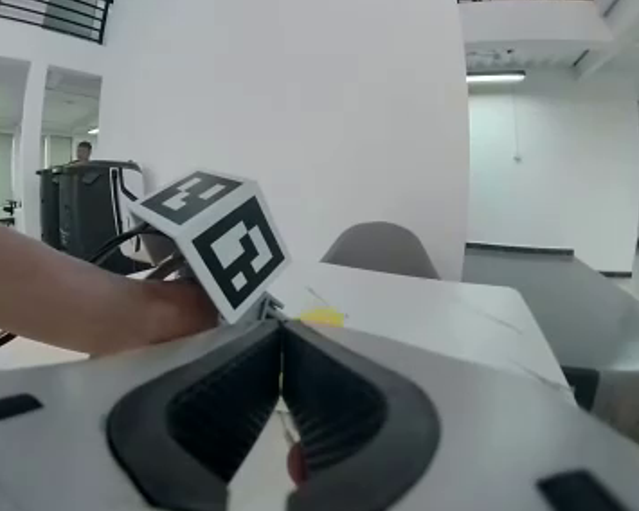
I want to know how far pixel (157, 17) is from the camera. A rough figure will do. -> Approximately 6 feet.
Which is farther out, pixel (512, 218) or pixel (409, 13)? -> Pixel (512, 218) is further away.
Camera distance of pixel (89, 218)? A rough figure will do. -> 5 feet, roughly.
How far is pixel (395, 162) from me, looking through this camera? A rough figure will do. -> Roughly 4 feet.
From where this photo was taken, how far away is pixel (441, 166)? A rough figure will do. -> About 4 feet.
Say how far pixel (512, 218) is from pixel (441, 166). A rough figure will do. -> About 10 feet.
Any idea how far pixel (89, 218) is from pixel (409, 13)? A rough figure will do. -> I'd say 8 feet.
